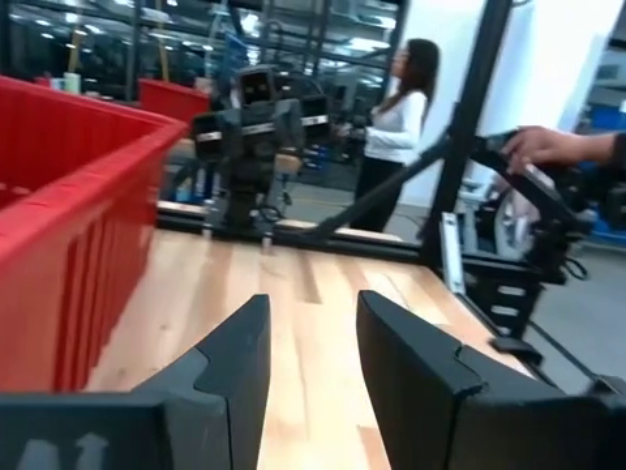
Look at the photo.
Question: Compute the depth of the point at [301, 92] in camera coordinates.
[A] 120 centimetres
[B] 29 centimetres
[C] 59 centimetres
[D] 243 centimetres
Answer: C

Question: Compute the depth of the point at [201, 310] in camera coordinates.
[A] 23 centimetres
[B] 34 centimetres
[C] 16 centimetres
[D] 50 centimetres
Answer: D

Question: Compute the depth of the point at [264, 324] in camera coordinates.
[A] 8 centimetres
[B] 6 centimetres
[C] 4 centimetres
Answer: A

